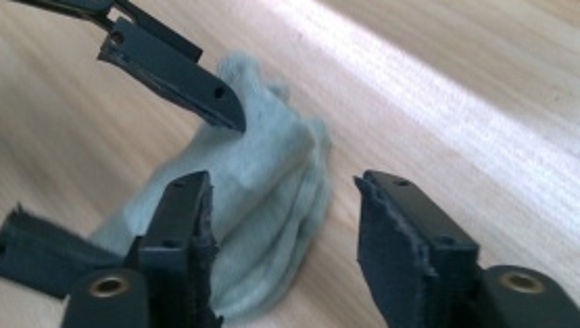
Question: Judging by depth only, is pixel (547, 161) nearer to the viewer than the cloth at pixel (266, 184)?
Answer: No.

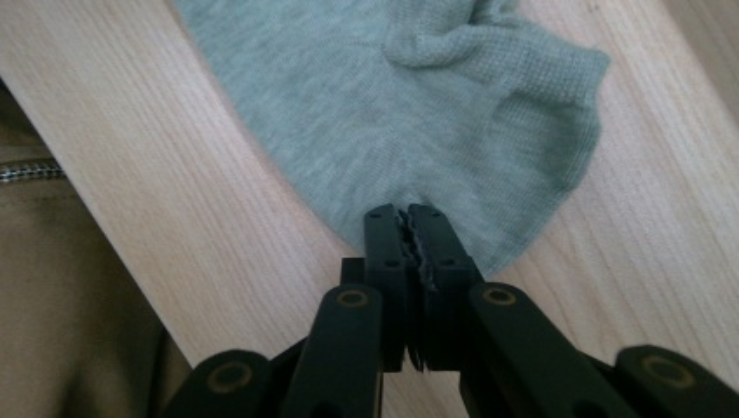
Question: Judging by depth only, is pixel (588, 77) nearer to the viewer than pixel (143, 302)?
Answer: Yes.

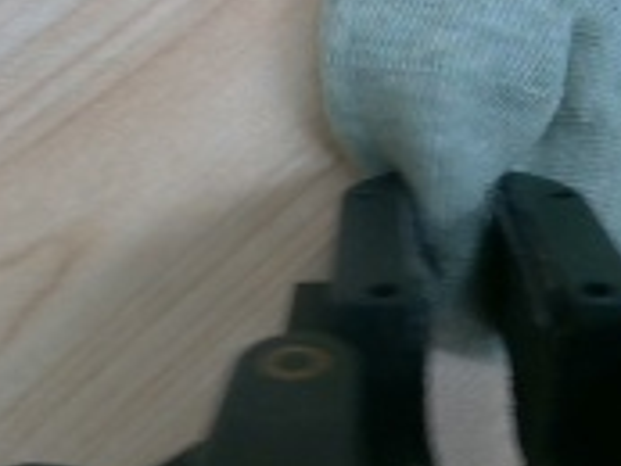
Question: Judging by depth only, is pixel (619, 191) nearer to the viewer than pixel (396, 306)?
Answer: No.

